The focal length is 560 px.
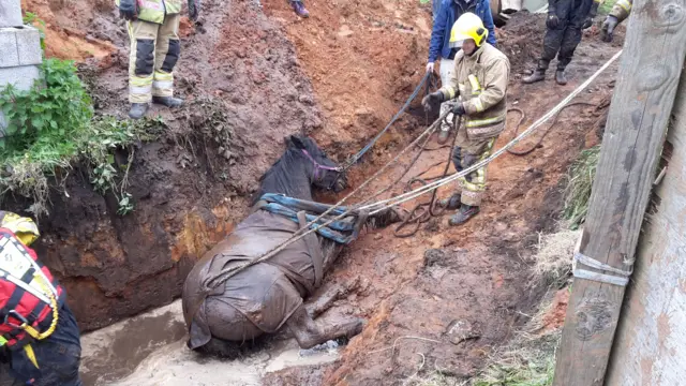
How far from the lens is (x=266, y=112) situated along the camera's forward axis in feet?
22.0

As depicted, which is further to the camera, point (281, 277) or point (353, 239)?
point (353, 239)

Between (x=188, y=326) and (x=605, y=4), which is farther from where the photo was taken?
(x=605, y=4)

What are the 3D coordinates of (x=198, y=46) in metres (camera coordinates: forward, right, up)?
(6.82, -1.75, 1.78)

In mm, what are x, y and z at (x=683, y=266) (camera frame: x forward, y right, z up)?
(1550, 941, -203)

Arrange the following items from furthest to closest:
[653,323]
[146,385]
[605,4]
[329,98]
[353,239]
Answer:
[605,4]
[329,98]
[353,239]
[146,385]
[653,323]

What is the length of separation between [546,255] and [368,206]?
141cm

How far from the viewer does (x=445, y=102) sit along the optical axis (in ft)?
19.6

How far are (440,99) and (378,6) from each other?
13.2 ft

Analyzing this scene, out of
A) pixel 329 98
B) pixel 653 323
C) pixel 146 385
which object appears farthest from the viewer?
pixel 329 98

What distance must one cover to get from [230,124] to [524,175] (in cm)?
324

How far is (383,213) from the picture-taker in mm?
6117

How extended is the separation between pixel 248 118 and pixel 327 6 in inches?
108

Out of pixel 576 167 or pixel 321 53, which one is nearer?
pixel 576 167

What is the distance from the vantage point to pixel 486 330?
380cm

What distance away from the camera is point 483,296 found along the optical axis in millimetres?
4215

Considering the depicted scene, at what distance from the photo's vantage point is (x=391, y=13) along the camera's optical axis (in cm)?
877

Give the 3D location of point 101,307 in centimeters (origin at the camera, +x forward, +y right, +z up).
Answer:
(521, -225, -106)

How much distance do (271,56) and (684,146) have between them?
6.22 m

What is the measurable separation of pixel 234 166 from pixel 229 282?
185 centimetres

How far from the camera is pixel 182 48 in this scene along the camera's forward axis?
6.69m

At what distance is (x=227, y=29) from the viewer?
23.6 feet

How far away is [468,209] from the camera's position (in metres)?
5.54
